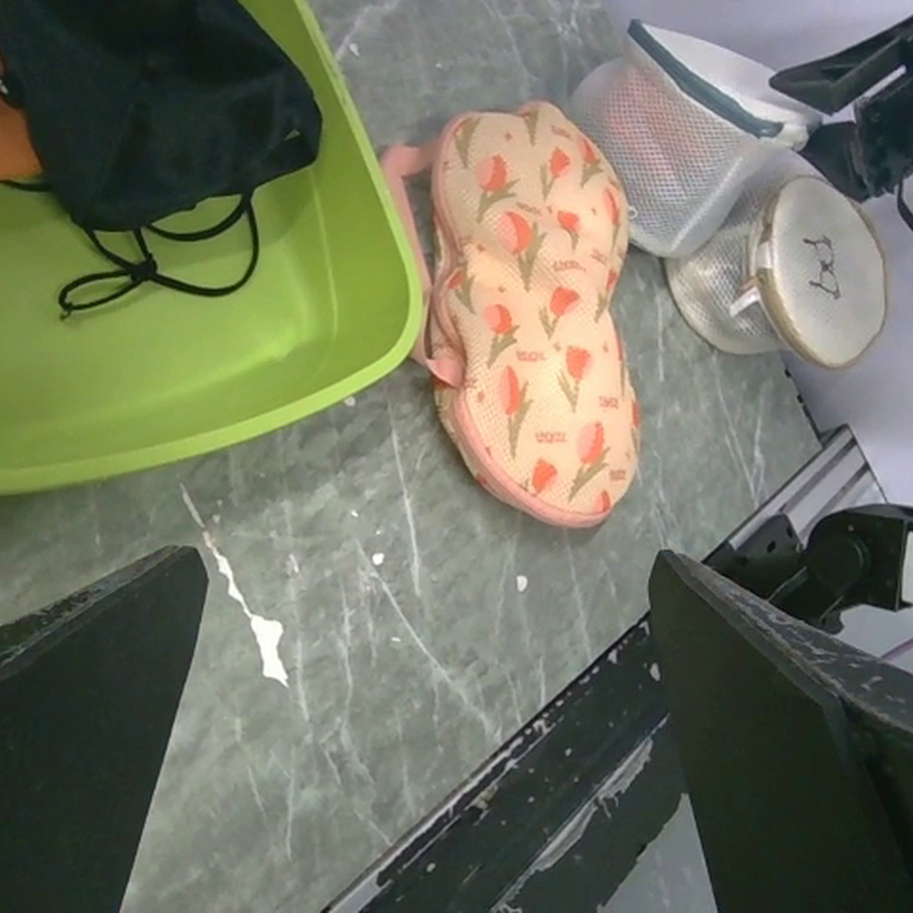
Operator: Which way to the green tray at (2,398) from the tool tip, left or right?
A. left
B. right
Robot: A
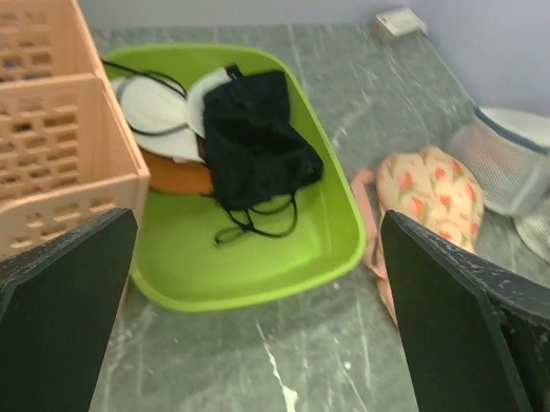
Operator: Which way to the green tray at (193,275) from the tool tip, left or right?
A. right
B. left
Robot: B
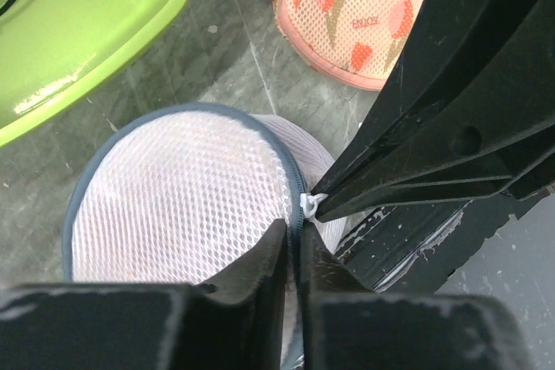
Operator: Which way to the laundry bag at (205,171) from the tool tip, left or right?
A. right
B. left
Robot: B
